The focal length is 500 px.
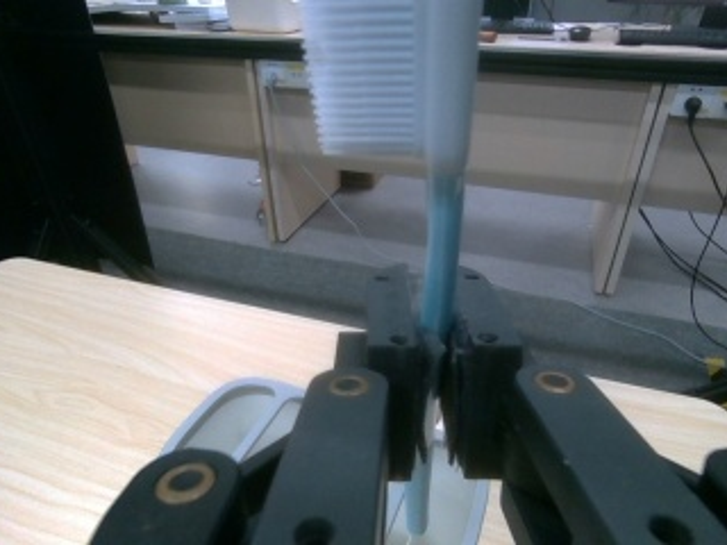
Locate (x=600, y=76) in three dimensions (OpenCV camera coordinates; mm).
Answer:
(589, -487, 1202)

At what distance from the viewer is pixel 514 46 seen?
1.252 metres

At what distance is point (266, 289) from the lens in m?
1.685

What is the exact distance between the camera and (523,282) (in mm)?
1690

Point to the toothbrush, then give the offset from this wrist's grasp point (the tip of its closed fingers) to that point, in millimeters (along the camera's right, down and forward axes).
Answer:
[439, 171], offset (-1, -21, -39)

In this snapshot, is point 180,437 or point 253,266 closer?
point 180,437

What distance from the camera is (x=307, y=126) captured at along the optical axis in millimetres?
1656

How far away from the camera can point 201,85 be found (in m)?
1.670

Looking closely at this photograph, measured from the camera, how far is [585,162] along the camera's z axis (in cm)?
142.1

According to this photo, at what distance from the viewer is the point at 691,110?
4.045 ft

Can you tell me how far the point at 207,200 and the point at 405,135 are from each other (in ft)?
7.645

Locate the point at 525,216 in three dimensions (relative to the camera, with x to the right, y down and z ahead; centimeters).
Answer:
(69.7, -23.9, 209.9)

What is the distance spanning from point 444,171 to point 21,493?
40.8 centimetres

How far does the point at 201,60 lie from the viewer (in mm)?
1617

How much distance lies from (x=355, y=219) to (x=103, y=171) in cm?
101.7

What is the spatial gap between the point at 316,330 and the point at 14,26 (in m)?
1.194

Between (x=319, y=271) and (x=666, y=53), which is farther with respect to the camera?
(x=319, y=271)

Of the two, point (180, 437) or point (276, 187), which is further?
point (276, 187)
